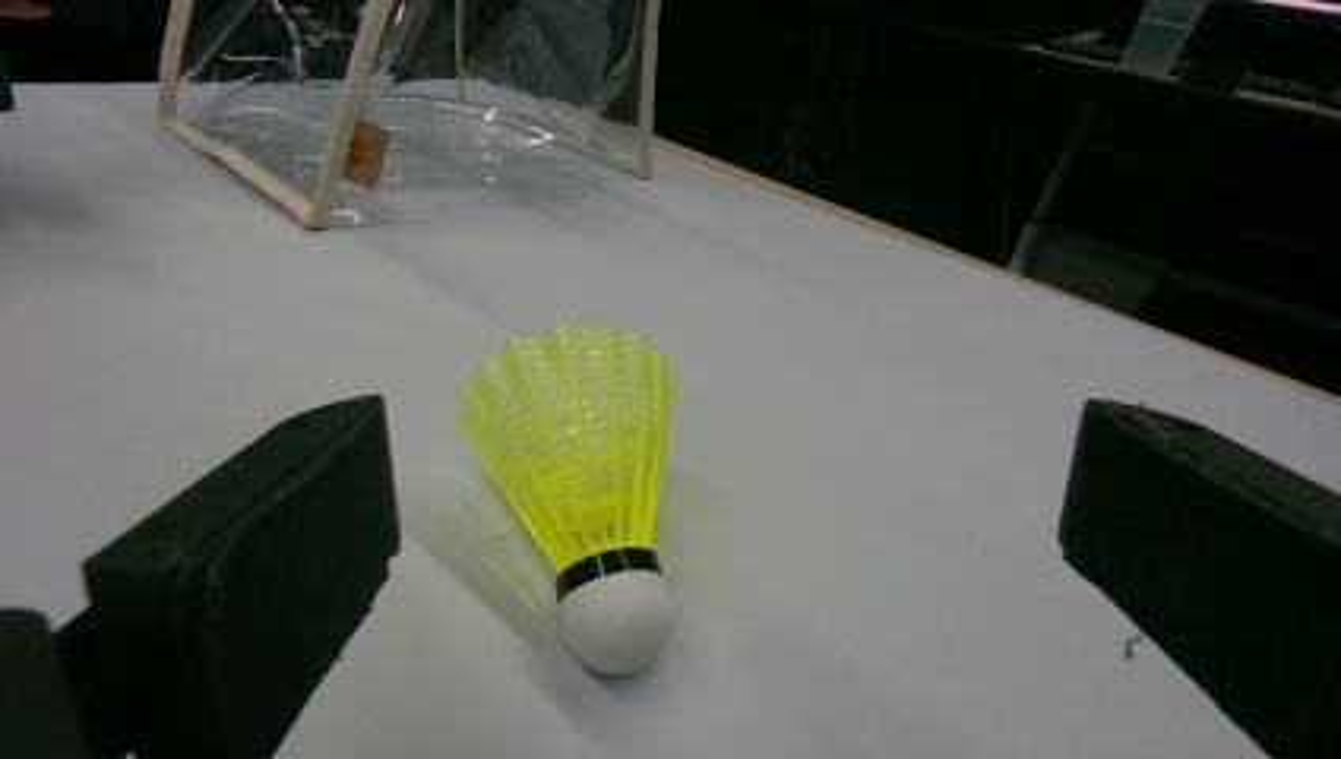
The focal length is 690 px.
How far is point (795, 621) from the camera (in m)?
0.189
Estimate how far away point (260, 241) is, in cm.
33.0
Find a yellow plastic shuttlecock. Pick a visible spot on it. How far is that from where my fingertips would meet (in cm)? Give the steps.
Where the fingertips would meet: at (723, 419), depth ≈ 11.2 cm
Yellow plastic shuttlecock: at (564, 403), depth ≈ 17.6 cm
Forward = object depth - fingertip depth = 17.6 - 11.2 = 6.4 cm
Right of the fingertips ≈ -3.6 cm
Down from the fingertips ≈ 0.0 cm
Straight-line distance = sqrt(forward^2 + right^2 + down^2) = sqrt(6.4^2 + (-3.6)^2 + 0.0^2) = 7.3 cm
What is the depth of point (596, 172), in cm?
50.5
